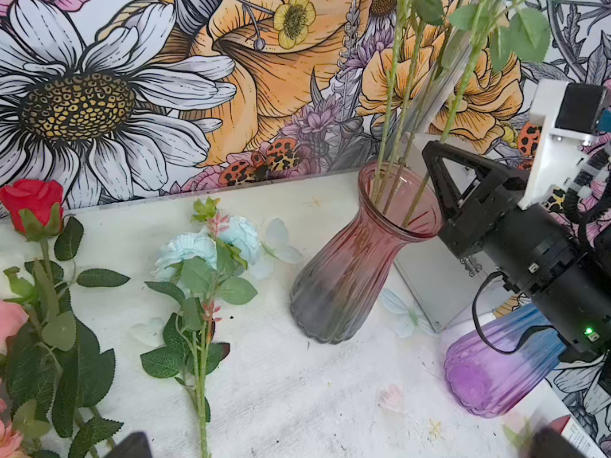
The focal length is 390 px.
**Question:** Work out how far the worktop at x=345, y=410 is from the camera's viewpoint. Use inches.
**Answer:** 17.8in or so.

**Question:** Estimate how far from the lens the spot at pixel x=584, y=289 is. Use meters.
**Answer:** It's roughly 0.257m from the lens.

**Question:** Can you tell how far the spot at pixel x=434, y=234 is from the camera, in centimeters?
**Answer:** Roughly 35.1cm.

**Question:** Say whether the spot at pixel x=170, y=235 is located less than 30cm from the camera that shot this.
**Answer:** No

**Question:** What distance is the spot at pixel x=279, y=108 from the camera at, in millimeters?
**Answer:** Depth: 582mm.

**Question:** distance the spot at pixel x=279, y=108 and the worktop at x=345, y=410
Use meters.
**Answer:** Roughly 0.400m in a straight line.

